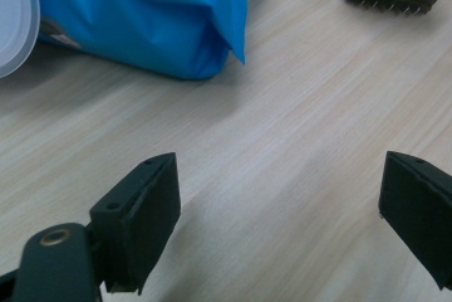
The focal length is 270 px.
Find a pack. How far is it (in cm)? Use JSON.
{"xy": [143, 32], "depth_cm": 11.3}
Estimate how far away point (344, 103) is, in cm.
15.4
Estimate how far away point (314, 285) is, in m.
0.112
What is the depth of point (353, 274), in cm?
11.5
